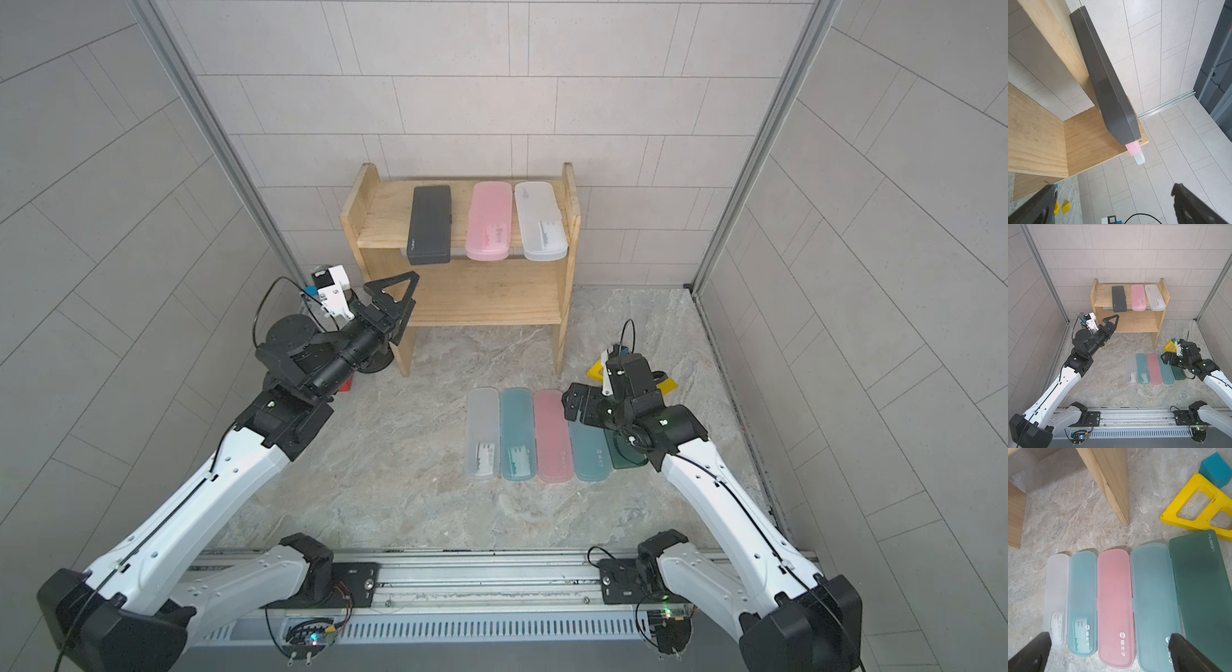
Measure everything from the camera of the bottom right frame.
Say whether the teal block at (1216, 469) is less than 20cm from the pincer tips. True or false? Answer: False.
